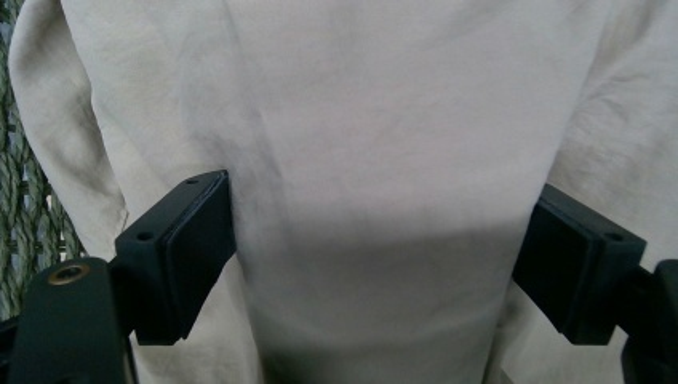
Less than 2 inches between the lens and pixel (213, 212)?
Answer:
nope
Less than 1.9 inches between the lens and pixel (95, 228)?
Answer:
nope
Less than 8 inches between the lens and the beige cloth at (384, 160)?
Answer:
yep
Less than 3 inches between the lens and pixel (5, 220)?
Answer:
nope
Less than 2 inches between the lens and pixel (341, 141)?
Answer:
nope
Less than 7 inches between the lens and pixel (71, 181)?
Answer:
yep
